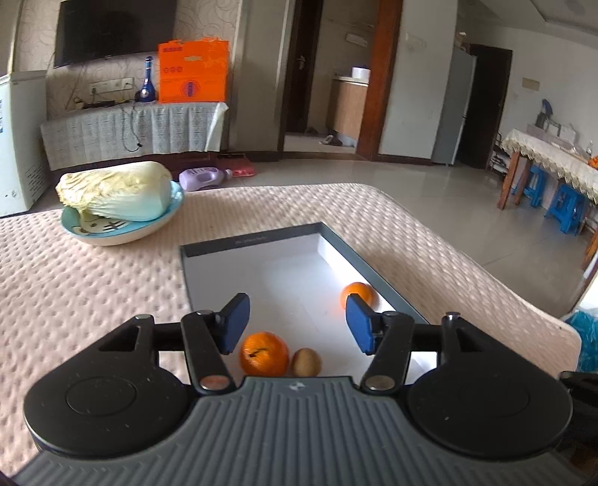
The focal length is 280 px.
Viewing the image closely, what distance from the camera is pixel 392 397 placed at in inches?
2.23

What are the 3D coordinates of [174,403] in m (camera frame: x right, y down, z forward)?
(-0.028, 0.039, 0.051)

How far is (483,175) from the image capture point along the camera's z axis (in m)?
3.222

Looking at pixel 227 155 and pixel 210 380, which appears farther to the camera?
pixel 227 155

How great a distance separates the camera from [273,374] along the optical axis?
0.184 metres

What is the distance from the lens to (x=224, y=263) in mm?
295

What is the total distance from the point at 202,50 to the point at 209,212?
4.391 feet

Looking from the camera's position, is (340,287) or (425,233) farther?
(425,233)

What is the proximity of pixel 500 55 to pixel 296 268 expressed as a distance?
4.735 metres

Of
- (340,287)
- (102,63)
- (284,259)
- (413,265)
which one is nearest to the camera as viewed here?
(340,287)

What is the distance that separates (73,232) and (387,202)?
546 millimetres

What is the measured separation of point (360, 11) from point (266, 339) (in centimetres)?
402.0

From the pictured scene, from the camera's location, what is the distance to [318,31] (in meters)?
2.763

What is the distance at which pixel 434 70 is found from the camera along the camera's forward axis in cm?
228.8

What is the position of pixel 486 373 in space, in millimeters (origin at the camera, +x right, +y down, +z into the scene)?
(51, 37, 56)

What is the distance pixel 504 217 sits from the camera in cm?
202.1

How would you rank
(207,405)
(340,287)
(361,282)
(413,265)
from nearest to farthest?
(207,405), (361,282), (340,287), (413,265)

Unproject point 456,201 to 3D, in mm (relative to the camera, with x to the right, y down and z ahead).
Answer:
(1368, -286, 2130)

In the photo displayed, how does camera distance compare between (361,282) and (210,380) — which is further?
(361,282)

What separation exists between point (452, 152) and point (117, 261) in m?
3.669

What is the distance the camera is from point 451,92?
253.2 cm

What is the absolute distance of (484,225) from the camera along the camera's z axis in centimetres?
179.2

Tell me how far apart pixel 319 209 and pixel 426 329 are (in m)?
0.393
